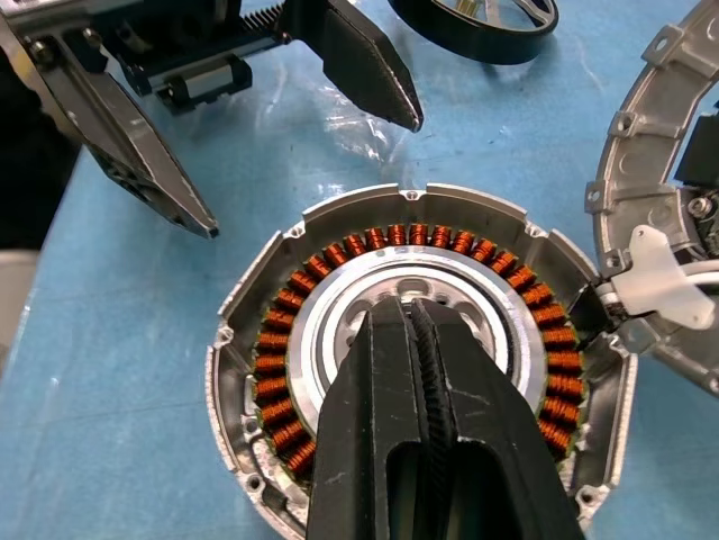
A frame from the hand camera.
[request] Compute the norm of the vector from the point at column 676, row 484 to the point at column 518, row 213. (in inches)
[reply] About 3.3 inches.
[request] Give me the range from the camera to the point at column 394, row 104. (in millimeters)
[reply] 148 millimeters from the camera.
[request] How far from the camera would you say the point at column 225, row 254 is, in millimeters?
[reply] Estimated at 166 millimeters.
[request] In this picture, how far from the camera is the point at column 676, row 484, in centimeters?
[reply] Somewhere near 11.7 centimeters.
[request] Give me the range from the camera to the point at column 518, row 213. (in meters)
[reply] 0.119 meters.
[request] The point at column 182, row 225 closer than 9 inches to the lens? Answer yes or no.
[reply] Yes
